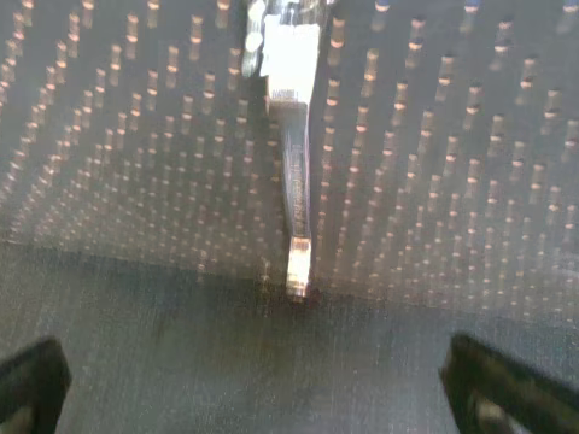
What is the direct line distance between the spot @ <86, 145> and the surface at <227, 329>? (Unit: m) 0.169
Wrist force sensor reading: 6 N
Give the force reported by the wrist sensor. 6 N
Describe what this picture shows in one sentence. A blurry close-up shows a narrow, shiny metallic piece in front of a dark surface covered with rows of small light dots, with a plain dark grey area below and dark gripper fingers at the bottom corners.
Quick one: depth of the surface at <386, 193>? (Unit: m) 0.202
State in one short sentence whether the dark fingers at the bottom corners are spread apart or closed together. The fingers are spread apart.
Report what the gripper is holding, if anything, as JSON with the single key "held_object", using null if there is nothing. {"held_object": null}
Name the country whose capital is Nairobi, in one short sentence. Nairobi is the capital of Kenya.
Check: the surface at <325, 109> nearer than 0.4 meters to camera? yes
